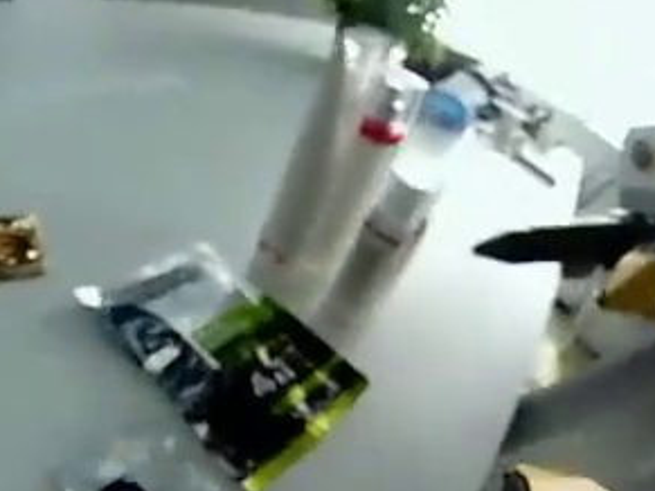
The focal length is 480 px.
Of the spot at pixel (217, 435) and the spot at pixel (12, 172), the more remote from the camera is the spot at pixel (12, 172).
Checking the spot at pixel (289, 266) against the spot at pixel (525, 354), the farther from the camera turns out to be the spot at pixel (525, 354).
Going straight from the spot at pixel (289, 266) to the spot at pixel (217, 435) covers 135 mm.
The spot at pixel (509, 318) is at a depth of 449 mm.
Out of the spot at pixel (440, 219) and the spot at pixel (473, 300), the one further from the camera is the spot at pixel (440, 219).
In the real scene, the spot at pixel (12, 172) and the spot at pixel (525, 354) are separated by 477 mm, point to point.
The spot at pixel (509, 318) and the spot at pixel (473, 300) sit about 45 mm from each other.
